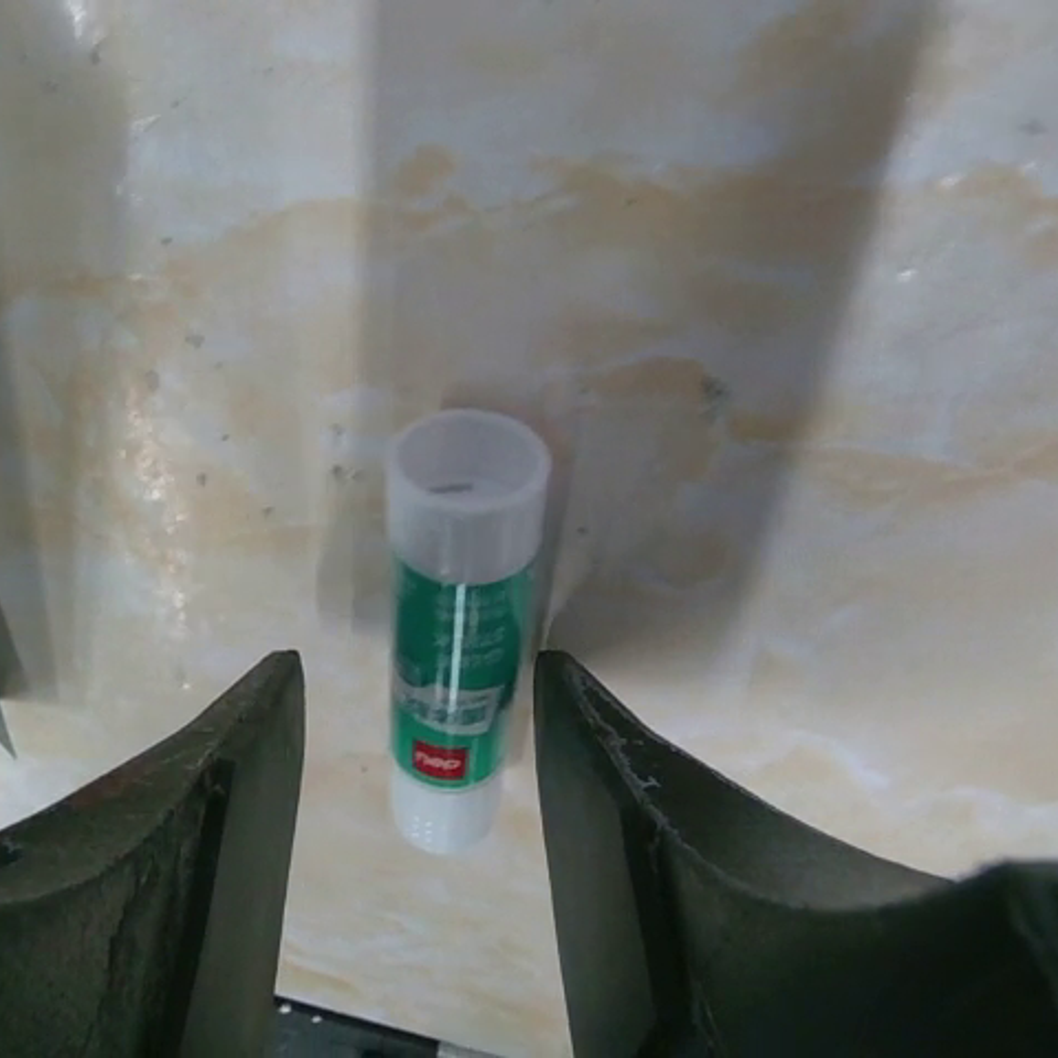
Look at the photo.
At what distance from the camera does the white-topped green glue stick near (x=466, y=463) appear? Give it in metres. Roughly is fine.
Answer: 0.12 metres
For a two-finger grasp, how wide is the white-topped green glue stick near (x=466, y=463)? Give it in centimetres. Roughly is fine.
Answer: 2 centimetres
